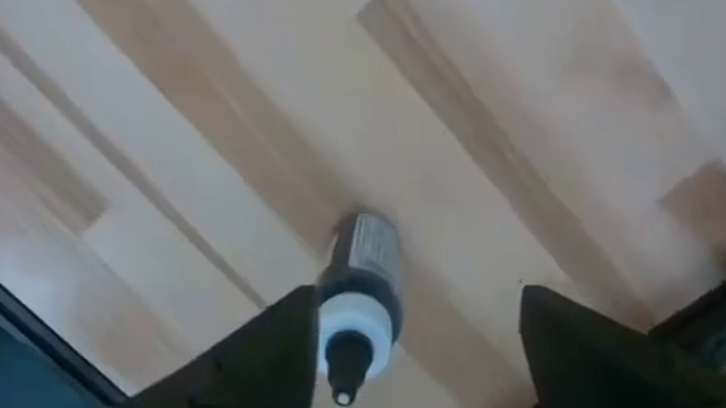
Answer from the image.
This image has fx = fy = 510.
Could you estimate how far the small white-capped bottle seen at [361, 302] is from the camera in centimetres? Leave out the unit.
17.1
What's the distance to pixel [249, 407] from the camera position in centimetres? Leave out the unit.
6.4
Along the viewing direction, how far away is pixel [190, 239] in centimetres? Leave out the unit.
26.1
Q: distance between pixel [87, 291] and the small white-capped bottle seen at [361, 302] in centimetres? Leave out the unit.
17.9
